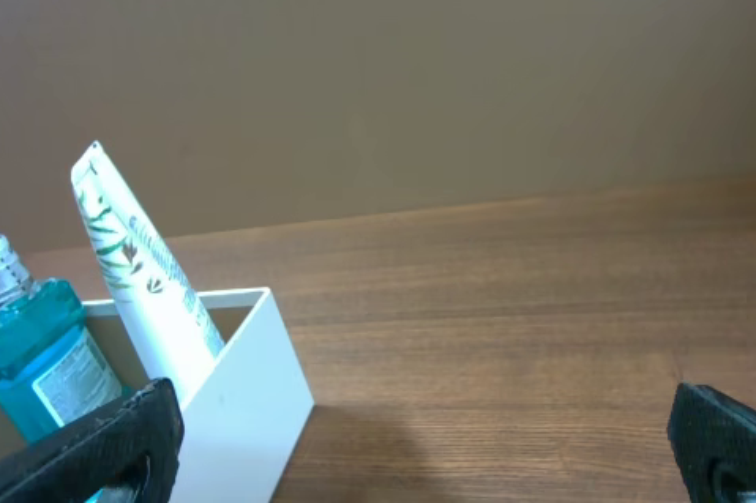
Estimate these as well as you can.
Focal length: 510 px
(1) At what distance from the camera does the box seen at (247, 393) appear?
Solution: ~11.3 in
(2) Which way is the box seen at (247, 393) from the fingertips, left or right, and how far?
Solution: 4.3 in to the left
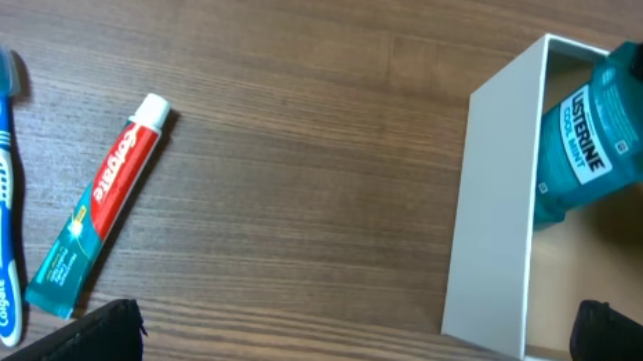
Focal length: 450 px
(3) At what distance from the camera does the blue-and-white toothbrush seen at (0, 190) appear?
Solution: ~10.5 in
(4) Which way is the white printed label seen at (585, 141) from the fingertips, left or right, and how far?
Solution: 4.9 in to the right
